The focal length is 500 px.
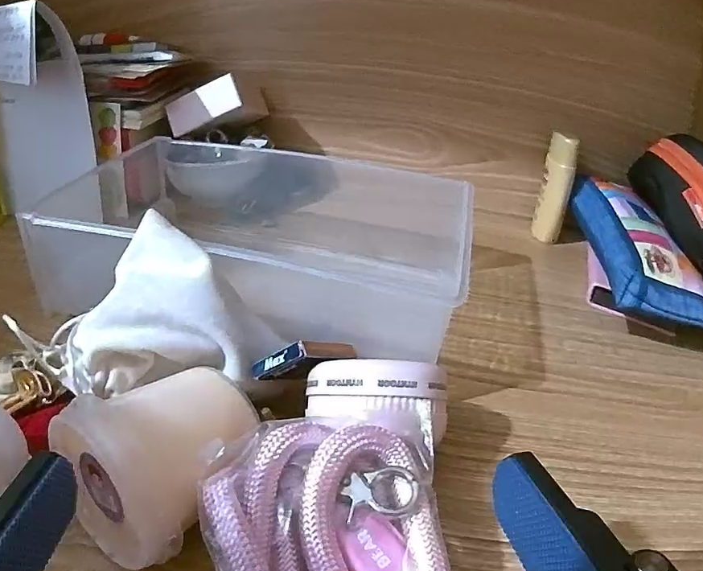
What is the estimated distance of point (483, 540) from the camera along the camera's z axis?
18.8 cm

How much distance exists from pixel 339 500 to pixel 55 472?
9.8 centimetres

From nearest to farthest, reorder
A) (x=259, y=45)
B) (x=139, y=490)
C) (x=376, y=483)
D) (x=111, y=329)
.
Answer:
(x=139, y=490)
(x=376, y=483)
(x=111, y=329)
(x=259, y=45)

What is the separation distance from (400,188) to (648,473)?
248 millimetres

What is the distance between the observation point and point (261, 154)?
36.5 centimetres

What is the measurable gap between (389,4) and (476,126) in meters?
0.139

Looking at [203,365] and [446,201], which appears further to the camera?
[446,201]

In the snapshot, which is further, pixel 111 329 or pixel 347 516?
pixel 111 329

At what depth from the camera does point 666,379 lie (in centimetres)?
28.9

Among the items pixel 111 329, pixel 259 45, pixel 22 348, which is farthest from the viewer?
pixel 259 45

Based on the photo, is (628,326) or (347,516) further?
(628,326)

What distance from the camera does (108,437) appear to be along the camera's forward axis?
13.7cm

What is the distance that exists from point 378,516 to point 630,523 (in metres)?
0.141

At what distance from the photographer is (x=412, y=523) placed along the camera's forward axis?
152 mm

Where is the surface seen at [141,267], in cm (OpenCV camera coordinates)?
(-9.4, -0.9, 21.0)

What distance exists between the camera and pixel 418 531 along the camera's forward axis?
150mm

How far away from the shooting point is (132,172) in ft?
1.151

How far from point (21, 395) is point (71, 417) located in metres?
0.087

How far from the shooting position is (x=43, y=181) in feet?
1.291

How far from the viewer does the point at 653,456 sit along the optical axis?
0.762ft

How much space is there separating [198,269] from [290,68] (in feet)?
1.009

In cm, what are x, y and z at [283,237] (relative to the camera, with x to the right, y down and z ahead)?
(-5.4, -3.9, 39.8)

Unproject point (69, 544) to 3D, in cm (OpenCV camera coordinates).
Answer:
(-11.4, 10.7, 16.0)
